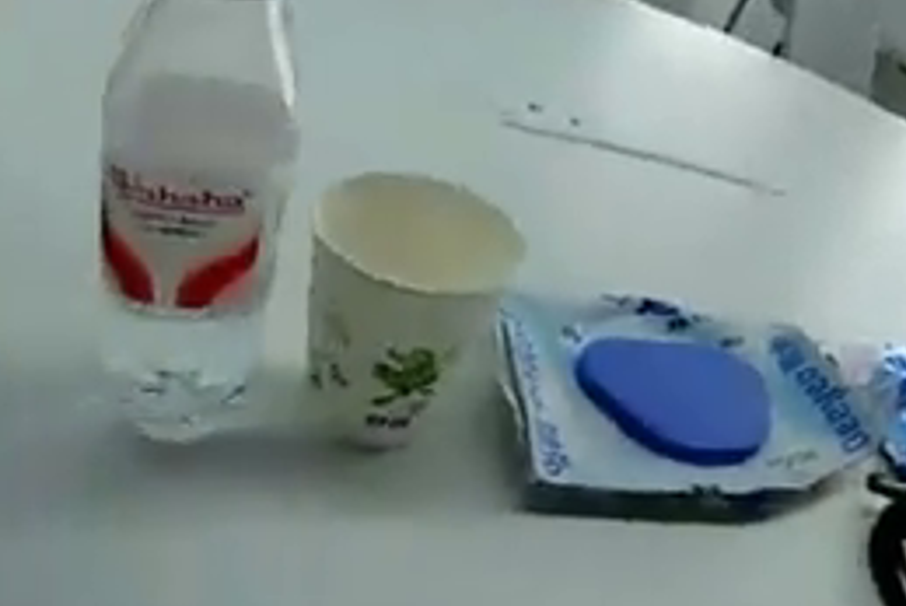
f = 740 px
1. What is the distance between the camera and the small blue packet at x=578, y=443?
29.1cm
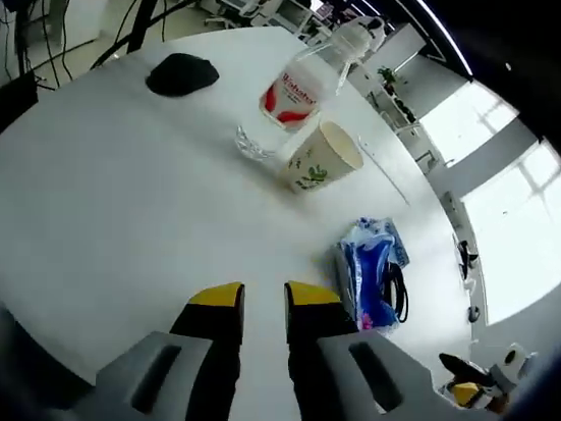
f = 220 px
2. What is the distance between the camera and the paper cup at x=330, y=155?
20.3cm
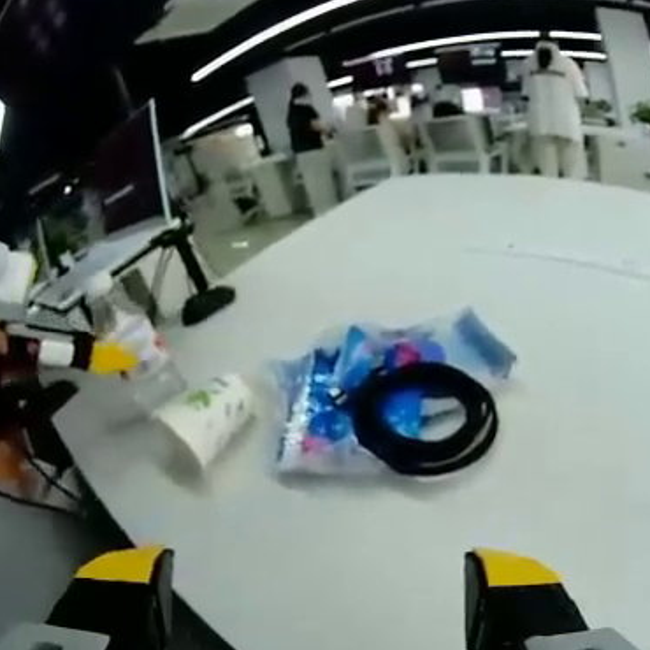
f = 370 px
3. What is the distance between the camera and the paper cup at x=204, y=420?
29.6cm
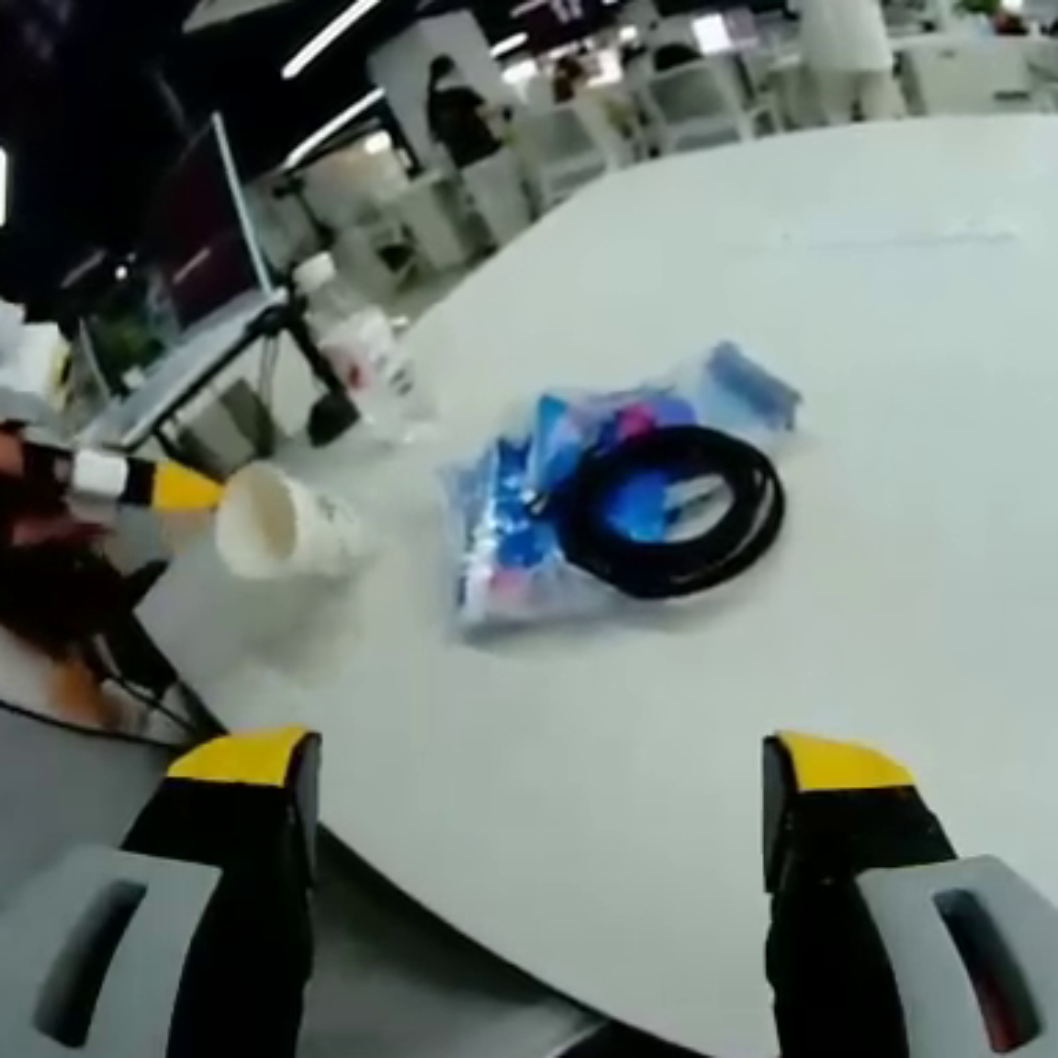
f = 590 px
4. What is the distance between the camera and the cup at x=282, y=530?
31.9cm
